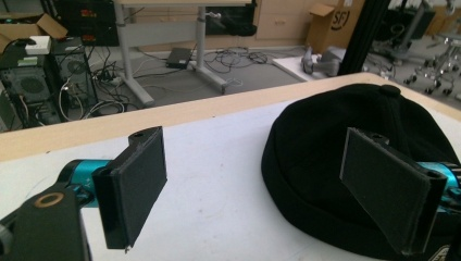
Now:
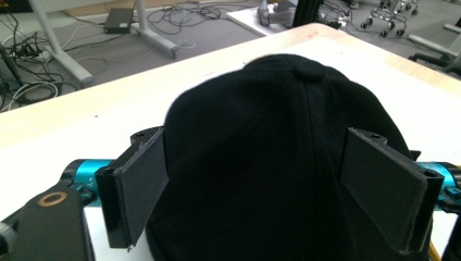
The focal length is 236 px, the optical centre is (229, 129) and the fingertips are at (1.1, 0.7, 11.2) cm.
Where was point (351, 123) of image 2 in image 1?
[414, 128]
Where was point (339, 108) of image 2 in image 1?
[406, 116]
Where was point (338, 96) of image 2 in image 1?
[406, 108]
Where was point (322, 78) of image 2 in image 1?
[398, 95]
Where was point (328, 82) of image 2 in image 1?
[401, 98]
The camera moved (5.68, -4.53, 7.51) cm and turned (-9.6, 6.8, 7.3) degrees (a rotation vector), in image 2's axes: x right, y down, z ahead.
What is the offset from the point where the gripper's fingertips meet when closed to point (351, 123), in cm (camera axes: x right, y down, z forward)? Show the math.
Match in image 1: (414, 128)
Lens distortion: small
With the camera's turn undone = (414, 128) rotated by (9.6, -6.8, -7.3) degrees = (372, 69)
Shift in y = 69 − 123 = -54 px
Pixels from centre = 69 − 129 = -60 px
Depth = (focal length × move down − pixels from centre × move ahead) / shift = (236 × (-4.53) − (-60) × 7.51) / (-54) = (-1069.08 − (-450.6)) / (-54) = -618.48 / (-54) = 11.5 cm
Right of the camera = (x − centre x) × depth / focal length = (351 − 229) × 11.5 / 236 = 5.9 cm
Down from the camera = (y − centre y) × depth / focal length = (123 − 129) × 11.5 / 236 = -0.3 cm
From the fingertips = (right, down, depth) − fingertips = (5.9, -0.3, 11.5) − (1.1, 0.7, 11.2) = (4.8, -1.0, 0.3) cm
Between the fingers? maybe
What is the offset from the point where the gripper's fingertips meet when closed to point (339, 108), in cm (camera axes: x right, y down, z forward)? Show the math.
Match in image 1: (406, 116)
Lens distortion: small
With the camera's turn undone = (406, 116) rotated by (9.6, -6.8, -7.3) degrees = (365, 58)
Shift in y = 58 − 108 = -50 px
Pixels from centre = 58 − 129 = -71 px
Depth = (focal length × move down − pixels from centre × move ahead) / shift = (236 × (-4.53) − (-71) × 7.51) / (-50) = (-1069.08 − (-533.21)) / (-50) = -535.87 / (-50) = 10.7 cm
Right of the camera = (x − centre x) × depth / focal length = (339 − 229) × 10.7 / 236 = 5.0 cm
Down from the camera = (y − centre y) × depth / focal length = (108 − 129) × 10.7 / 236 = -1.0 cm
From the fingertips = (right, down, depth) − fingertips = (5.0, -1.0, 10.7) − (1.1, 0.7, 11.2) = (3.9, -1.7, -0.5) cm
Between the fingers? maybe
